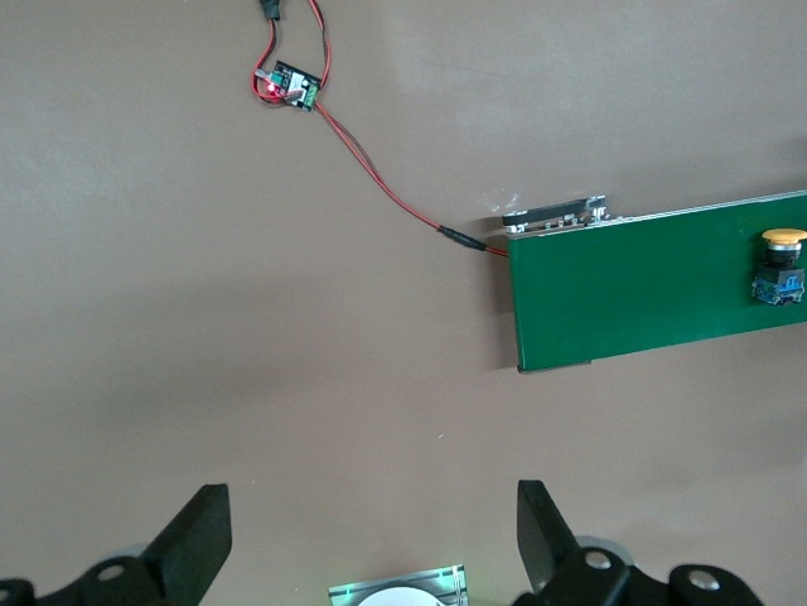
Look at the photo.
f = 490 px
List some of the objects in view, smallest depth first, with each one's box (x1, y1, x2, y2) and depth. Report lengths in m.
small green circuit board: [270, 61, 322, 112], 0.507 m
green metal box: [508, 191, 807, 371], 0.525 m

